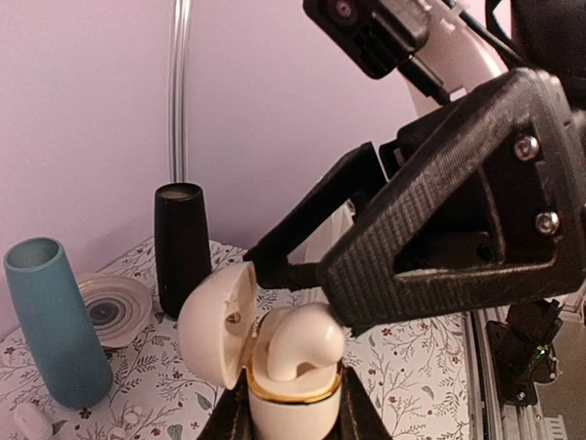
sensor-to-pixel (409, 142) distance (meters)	0.125
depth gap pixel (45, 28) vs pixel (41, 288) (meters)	0.104
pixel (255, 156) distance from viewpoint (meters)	0.716
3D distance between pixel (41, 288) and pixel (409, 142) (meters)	0.335
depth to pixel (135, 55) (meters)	0.565
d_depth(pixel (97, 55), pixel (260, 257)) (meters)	0.353
